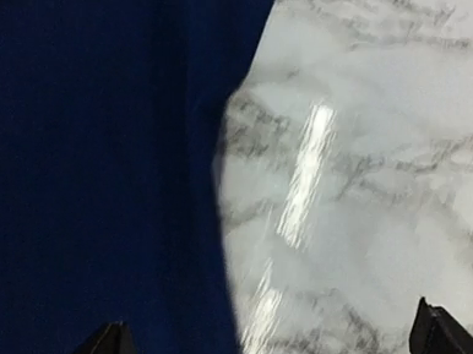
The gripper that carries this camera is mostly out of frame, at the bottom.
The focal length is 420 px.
How far must you still advance to be level with the navy blue T-shirt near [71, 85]?
~0.259 metres.
From the jaws, how far left or right is the navy blue T-shirt?
Left: 0.160 metres.
